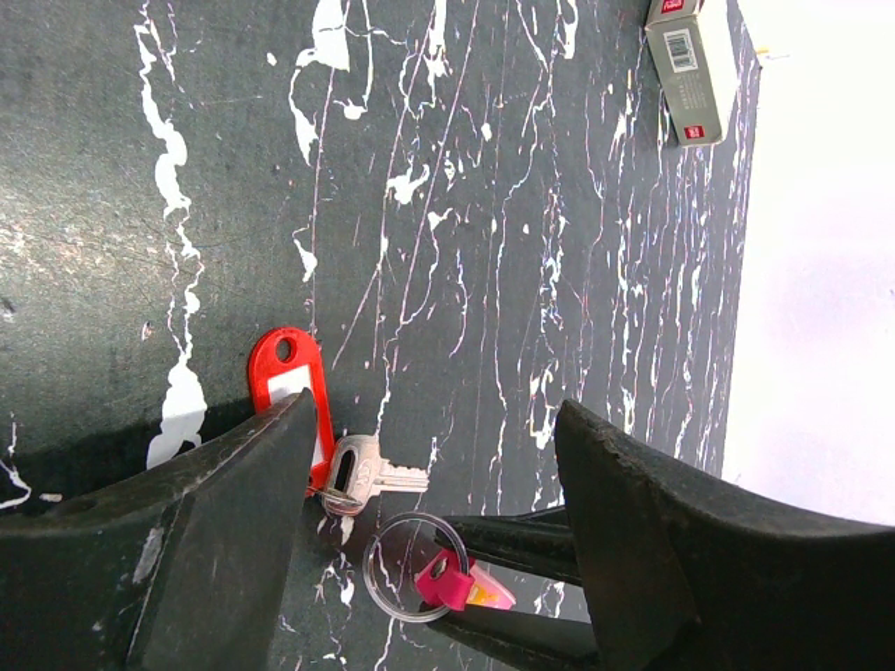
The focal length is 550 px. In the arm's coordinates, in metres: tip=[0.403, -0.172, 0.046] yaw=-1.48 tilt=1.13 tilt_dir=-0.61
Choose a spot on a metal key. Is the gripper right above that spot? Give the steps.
Metal key: pixel (361, 474)
Going straight down, the gripper lands at: (350, 394)
Gap right in the image ≈ -0.006 m
Gap up in the image ≈ -0.022 m
Image right, in the arm's axes = (cos(yaw), sin(yaw)) = (cos(-1.48), sin(-1.48)) = (0.091, -0.996)
Image up, in the arm's axes = (-sin(yaw), cos(yaw)) = (0.996, 0.091)
Move = gap right × image right + gap up × image up = -0.006 × (0.091, -0.996) + (-0.022) × (0.996, 0.091) = (-0.022, 0.004) m
Target = tip + move = (0.403, -0.172) + (-0.022, 0.004) = (0.381, -0.168) m
Distance to move = √((-0.022)² + 0.004²) = 0.022 m
Lined up (within 0.02 m)? 0.022 ≥ 0.02, so no
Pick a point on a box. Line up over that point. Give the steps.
Box: pixel (688, 31)
Going straight down, the gripper lands at: (350, 394)
Gap right in the image ≈ 0.256 m
Gap up in the image ≈ 0.187 m
Image right, in the arm's axes = (cos(yaw), sin(yaw)) = (cos(-1.48), sin(-1.48)) = (0.091, -0.996)
Image up, in the arm's axes = (-sin(yaw), cos(yaw)) = (0.996, 0.091)
Move = gap right × image right + gap up × image up = 0.256 × (0.091, -0.996) + 0.187 × (0.996, 0.091) = (0.210, -0.238) m
Target = tip + move = (0.403, -0.172) + (0.210, -0.238) = (0.613, -0.410) m
Distance to move = √(0.210² + (-0.238)²) = 0.317 m
Lined up before the move (within 0.02 m)? 0.317 ≥ 0.02, so no
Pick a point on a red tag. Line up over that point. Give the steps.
Red tag: pixel (284, 362)
Going straight down, the gripper lands at: (350, 394)
Gap right in the image ≈ -0.025 m
Gap up in the image ≈ 0.012 m
Image right, in the arm's axes = (cos(yaw), sin(yaw)) = (cos(-1.48), sin(-1.48)) = (0.091, -0.996)
Image up, in the arm's axes = (-sin(yaw), cos(yaw)) = (0.996, 0.091)
Move = gap right × image right + gap up × image up = -0.025 × (0.091, -0.996) + 0.012 × (0.996, 0.091) = (0.010, 0.026) m
Target = tip + move = (0.403, -0.172) + (0.010, 0.026) = (0.413, -0.146) m
Distance to move = √(0.010² + 0.026²) = 0.028 m
Lined up before the move (within 0.02 m)? 0.028 ≥ 0.02, so no
